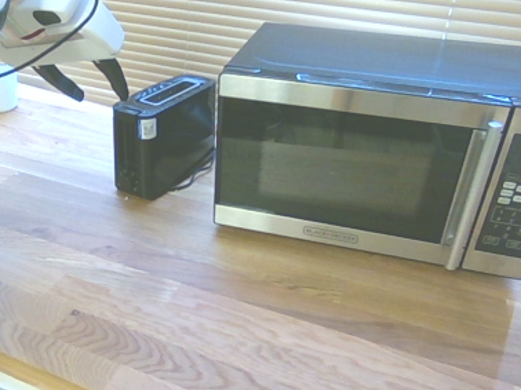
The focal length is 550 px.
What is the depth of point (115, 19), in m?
0.67
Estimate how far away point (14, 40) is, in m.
0.72
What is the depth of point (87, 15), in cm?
63.6
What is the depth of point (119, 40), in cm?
67.4
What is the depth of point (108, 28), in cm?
65.7
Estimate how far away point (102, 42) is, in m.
0.66
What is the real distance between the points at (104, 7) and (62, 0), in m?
0.06
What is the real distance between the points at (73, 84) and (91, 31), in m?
0.18
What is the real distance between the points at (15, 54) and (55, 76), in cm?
6.3
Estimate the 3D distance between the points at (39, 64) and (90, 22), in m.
0.16
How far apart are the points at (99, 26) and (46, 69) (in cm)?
15.7
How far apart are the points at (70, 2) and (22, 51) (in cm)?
14.6
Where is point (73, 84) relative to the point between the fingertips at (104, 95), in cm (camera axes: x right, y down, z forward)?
-4.5, -1.6, 0.0
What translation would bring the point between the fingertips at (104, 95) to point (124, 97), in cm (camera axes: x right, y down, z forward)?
3.5, 0.8, -3.3
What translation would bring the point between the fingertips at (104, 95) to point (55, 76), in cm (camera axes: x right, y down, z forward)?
-6.4, -2.2, -3.3
